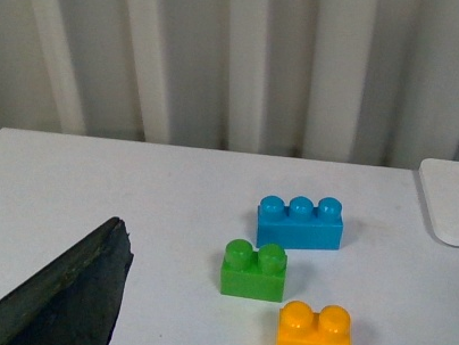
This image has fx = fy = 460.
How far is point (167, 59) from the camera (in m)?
0.659
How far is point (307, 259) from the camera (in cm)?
51.0
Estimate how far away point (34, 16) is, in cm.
65.4
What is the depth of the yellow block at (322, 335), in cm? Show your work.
Real span ~ 6.1 cm
Endpoints: (278, 330), (350, 339)
Apparent span = sqrt((350 - 278)**2 + (339 - 330)**2) = 73 px
Distance from the camera = focal length * real span / apparent span = 460 * 6.1 / 73 = 38.4 cm
